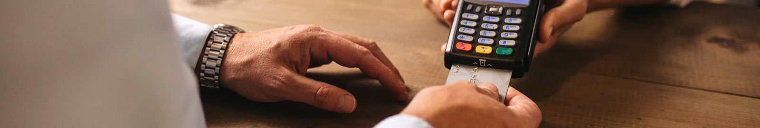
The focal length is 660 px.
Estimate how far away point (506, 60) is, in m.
0.572
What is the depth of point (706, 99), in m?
0.610
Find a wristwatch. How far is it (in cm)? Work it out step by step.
Position in the image: (215, 54)
Opposite edges: (204, 86), (226, 24)
Size in the image = √((226 − 204)² + (86 − 24)²) = 66 px
Real size ≈ 6.3 cm
Distance from the camera = focal length × real size / size in the image = 660 × 6.3 / 66 = 63.0 cm
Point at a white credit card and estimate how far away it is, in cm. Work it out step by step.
Position in the image: (481, 77)
Opposite edges: (448, 71), (508, 82)
Size in the image = √((508 − 448)² + (82 − 71)²) = 61 px
Real size ≈ 5.3 cm
Distance from the camera = focal length × real size / size in the image = 660 × 5.3 / 61 = 57.3 cm
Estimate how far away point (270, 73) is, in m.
0.588
